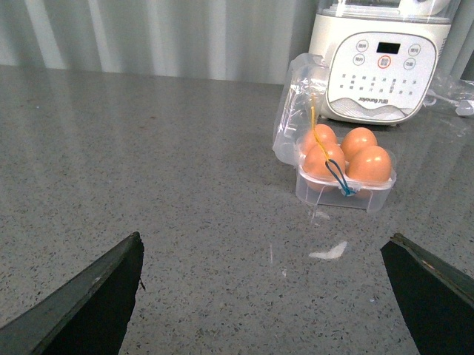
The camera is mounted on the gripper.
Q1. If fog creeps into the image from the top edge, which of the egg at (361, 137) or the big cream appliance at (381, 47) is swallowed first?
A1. The big cream appliance.

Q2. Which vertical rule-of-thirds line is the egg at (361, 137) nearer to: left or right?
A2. Right.

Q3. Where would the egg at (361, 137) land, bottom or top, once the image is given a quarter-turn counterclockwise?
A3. Top.

